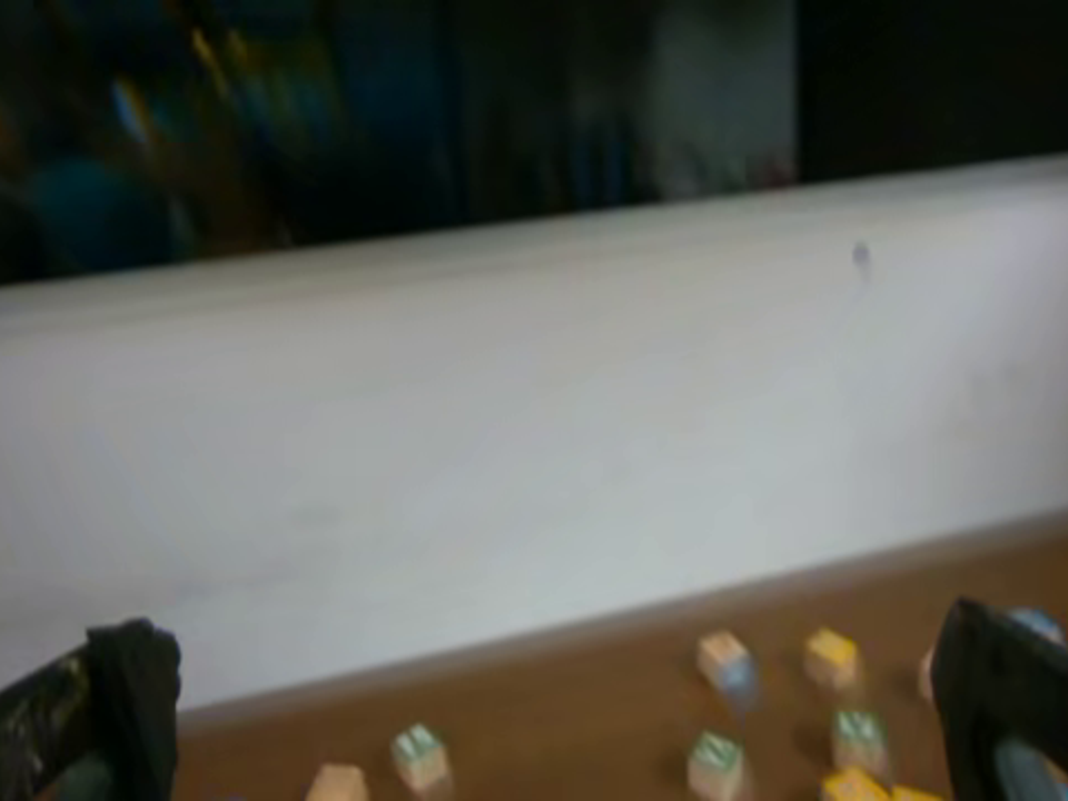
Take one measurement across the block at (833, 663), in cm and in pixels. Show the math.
Physical size ~ 4.6 cm
Opposite edges: (833, 633), (833, 688)
Size in pixels = 688 - 633 = 55 px
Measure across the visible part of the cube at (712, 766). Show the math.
Physical size ~ 3.9 cm
Opposite edges: (688, 766), (744, 766)
Size in pixels = 744 - 688 = 56 px
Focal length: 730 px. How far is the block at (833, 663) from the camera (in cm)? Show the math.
Distance from the camera = focal length * physical size / size in pixels = 730 * 4.6 / 55 = 61.1 cm
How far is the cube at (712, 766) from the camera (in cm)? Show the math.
Distance from the camera = focal length * physical size / size in pixels = 730 * 3.9 / 56 = 50.8 cm
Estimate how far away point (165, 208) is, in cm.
52.4
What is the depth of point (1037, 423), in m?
0.789
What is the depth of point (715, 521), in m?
0.724
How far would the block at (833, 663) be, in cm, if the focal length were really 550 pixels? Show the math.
Distance from the camera = focal length * physical size / size in pixels = 550 * 4.6 / 55 = 46.0 cm
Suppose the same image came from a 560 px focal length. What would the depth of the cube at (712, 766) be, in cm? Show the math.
Distance from the camera = focal length * physical size / size in pixels = 560 * 3.9 / 56 = 39.0 cm
